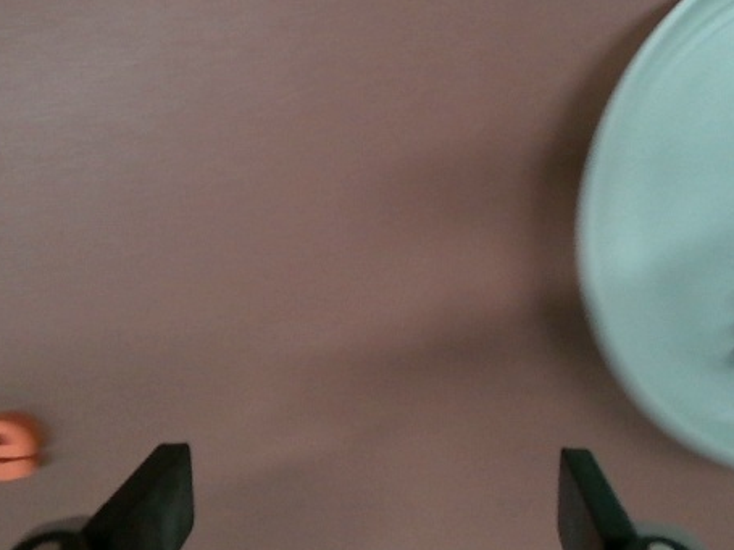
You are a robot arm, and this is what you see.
Next: depth of the spot at pixel column 62, row 420 minus depth of the green plate near column 725, row 137. Measure in cm. Number only. Answer: 4.6
Next: depth of the spot at pixel column 234, row 466 minus depth of the spot at pixel column 8, row 37. Measure in cm. Number only. Answer: 3.9
The green plate near column 725, row 137 to the spot at pixel column 378, row 471, how far, in cm? Number only. Answer: 18.5
The spot at pixel column 234, row 466 is how far from the spot at pixel column 315, row 231, in cm? Number only. Answer: 10.3
Could you estimate how far the spot at pixel column 296, row 481 is from the camera, in cm? Number only. Answer: 26.1
Judging from the image, how far is the spot at pixel column 50, row 199 from the spot at pixel column 62, row 420, in cm? Number only. Answer: 8.8
Give the depth of the spot at pixel column 378, row 471 relative to the camera. Measure in cm. Number only. Answer: 25.8
depth of the spot at pixel column 50, row 199
Measure in cm. Number only. Answer: 23.5
